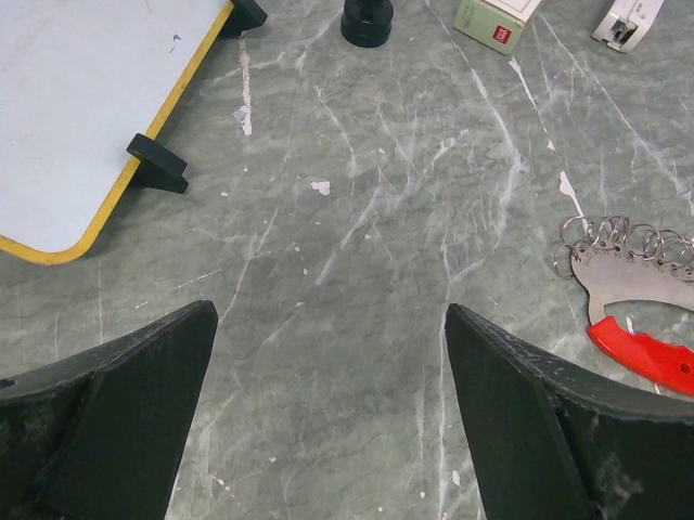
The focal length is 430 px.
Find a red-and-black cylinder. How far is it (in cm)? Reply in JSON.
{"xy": [367, 21], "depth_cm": 32.5}
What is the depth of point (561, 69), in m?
0.357
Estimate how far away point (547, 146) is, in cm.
32.0
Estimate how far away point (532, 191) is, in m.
0.301
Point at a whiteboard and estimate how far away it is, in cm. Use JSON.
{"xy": [87, 98], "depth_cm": 23.3}
